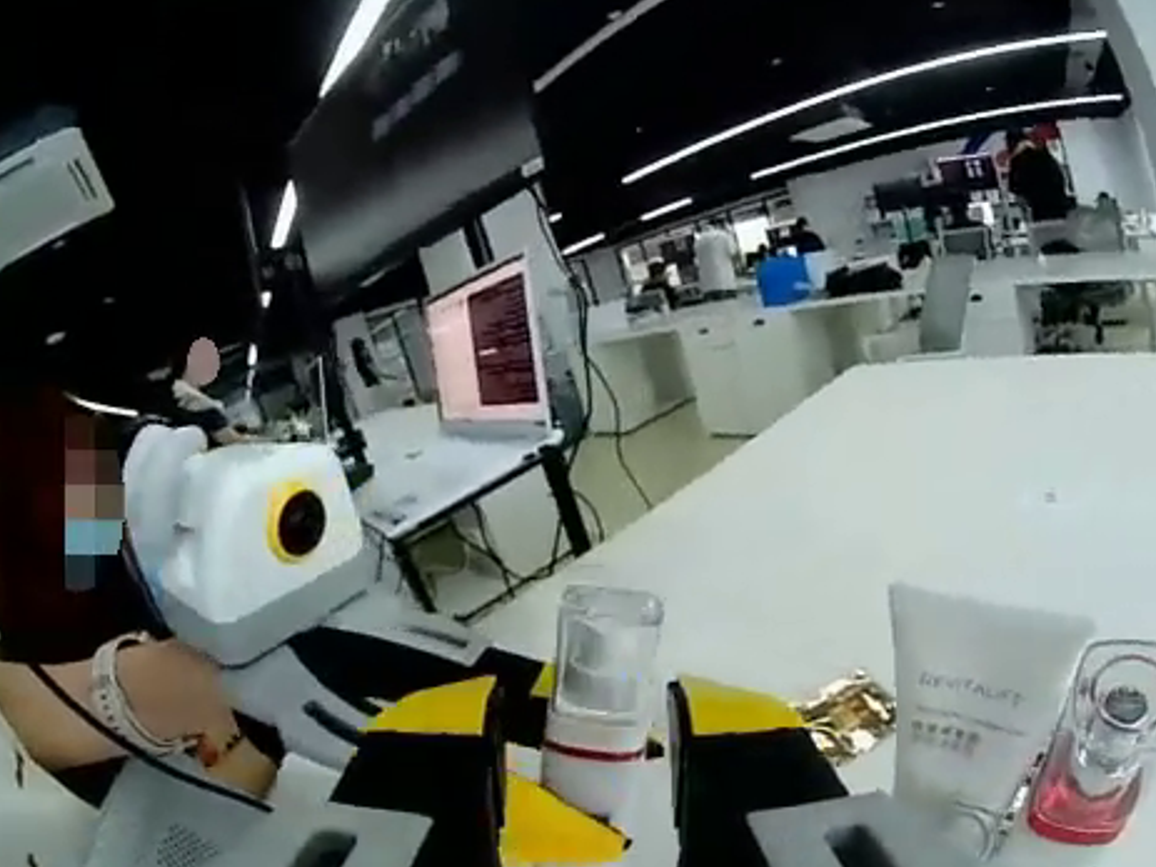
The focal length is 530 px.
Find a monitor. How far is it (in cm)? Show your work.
Location: (483, 336)
Edge pixels: (473, 278), (497, 426)
Size in the image = √((497 − 473)² + (426 − 278)²) = 150 px
True size ≈ 22.2 cm
Depth = focal length × true size / size in the image = 530 × 22.2 / 150 = 78.4 cm
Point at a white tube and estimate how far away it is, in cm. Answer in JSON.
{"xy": [982, 670], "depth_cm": 9.9}
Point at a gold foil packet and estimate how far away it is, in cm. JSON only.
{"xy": [850, 715], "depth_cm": 27.6}
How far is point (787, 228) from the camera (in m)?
5.12
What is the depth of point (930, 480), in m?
0.51
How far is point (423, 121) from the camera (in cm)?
54.8
